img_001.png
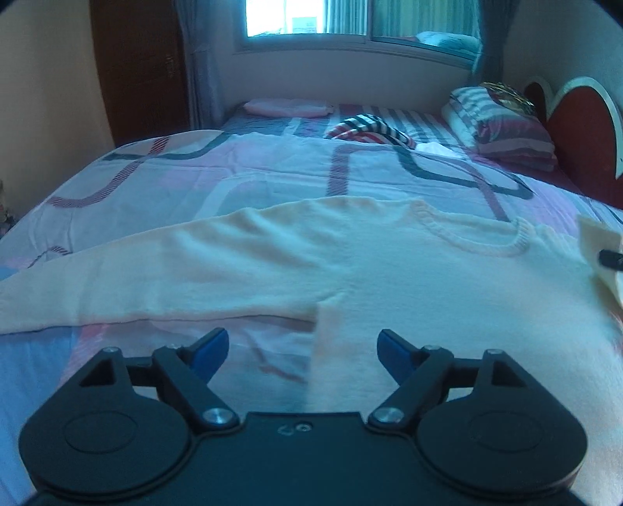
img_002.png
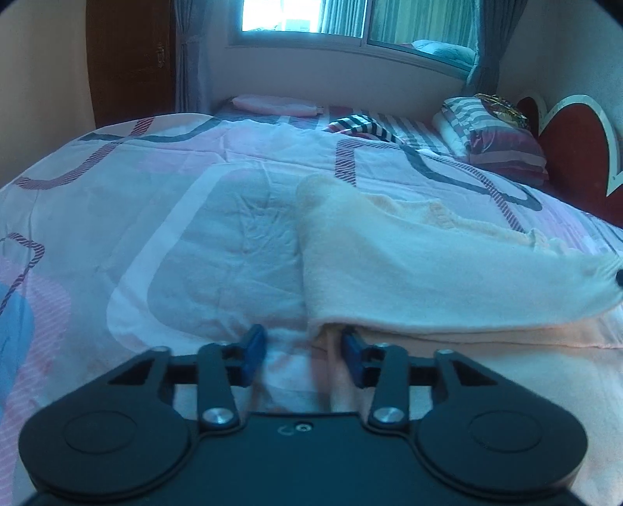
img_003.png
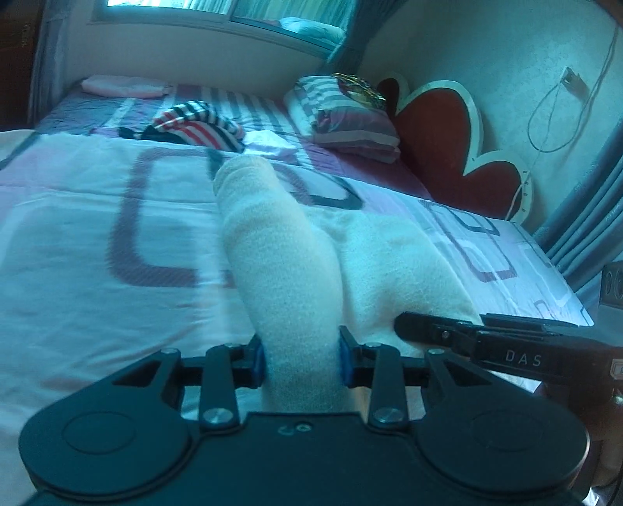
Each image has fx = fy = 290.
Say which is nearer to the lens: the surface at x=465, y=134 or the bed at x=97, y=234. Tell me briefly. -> It looks like the bed at x=97, y=234 is nearer.
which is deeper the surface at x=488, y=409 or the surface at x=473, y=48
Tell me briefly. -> The surface at x=473, y=48, I'd say.
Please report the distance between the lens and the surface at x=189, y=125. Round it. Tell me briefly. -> The camera is 74 cm from the surface at x=189, y=125.
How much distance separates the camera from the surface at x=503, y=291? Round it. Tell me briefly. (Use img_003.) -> About 51 cm from the camera.
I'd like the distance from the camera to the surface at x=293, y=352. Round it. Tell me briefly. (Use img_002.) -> It's 16 cm away.
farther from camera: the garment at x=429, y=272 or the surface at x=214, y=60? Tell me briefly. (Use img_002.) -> The surface at x=214, y=60 is the more distant one.
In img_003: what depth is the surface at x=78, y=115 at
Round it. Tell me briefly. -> Around 84 cm.
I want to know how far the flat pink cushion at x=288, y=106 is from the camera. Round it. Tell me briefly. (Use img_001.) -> About 151 cm.
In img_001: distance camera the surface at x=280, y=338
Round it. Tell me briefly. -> 20 cm or so.
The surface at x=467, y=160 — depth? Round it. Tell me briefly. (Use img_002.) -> Somewhere near 119 cm.
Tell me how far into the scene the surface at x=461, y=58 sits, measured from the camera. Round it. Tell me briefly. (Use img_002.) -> The camera is 155 cm from the surface at x=461, y=58.
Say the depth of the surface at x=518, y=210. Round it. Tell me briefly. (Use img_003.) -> 99 cm.
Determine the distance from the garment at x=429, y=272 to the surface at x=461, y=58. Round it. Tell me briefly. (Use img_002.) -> I get 235 cm.
